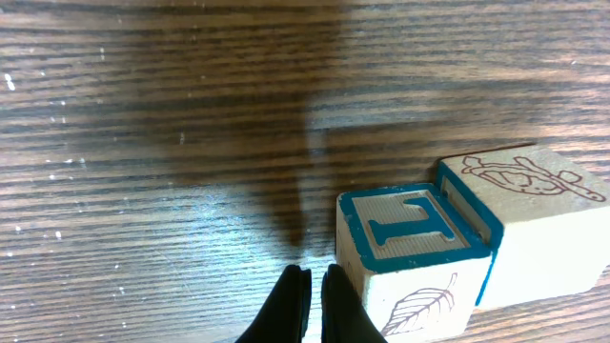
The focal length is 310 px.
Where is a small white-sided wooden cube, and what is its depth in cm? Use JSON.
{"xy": [528, 198], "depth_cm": 7.2}
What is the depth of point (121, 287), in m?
0.100
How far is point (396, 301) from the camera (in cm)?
7.2
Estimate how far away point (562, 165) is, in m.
0.080
